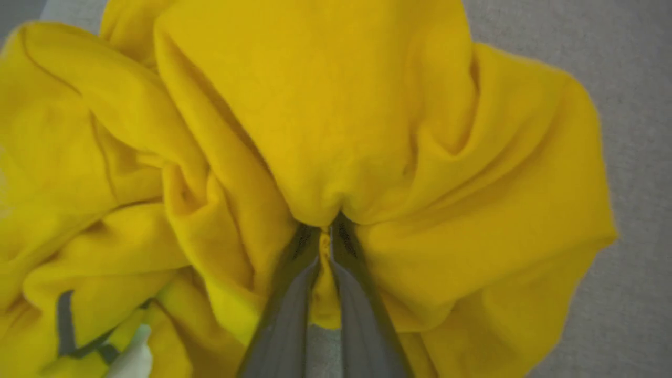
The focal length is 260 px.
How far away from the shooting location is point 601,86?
13.9 cm

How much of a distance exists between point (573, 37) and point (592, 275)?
0.14 m

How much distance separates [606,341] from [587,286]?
2.6cm

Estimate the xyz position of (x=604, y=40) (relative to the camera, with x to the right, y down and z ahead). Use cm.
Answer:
(16.9, -9.0, 14.9)

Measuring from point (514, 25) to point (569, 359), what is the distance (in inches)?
7.05

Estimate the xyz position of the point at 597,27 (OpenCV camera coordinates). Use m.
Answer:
(0.168, -0.100, 0.151)

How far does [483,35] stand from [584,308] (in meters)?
0.15

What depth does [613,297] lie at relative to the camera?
0.11 meters

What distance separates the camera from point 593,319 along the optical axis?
0.11m

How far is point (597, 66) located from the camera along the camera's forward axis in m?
0.14

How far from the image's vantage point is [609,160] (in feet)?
0.42

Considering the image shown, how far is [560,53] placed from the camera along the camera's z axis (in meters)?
0.14

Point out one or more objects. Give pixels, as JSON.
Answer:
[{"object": "garment", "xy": [367, 115]}]

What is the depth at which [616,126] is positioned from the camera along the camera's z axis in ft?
0.43

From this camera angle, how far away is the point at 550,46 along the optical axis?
14.6cm
